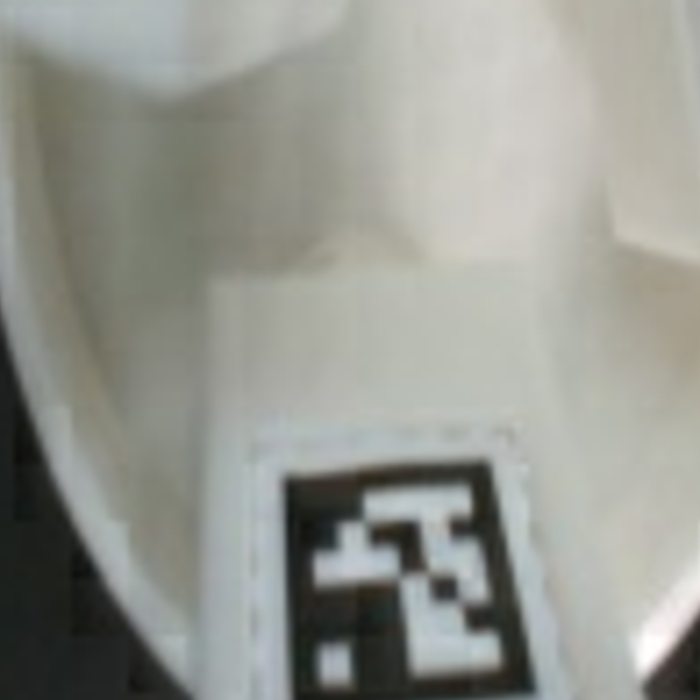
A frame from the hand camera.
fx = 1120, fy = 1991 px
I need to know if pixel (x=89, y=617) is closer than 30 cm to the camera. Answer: Yes
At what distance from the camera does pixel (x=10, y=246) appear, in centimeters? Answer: Its depth is about 12 cm.
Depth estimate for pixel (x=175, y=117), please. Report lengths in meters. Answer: It's roughly 0.14 m from the lens.
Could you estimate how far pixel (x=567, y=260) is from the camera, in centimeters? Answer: Estimated at 15 cm.
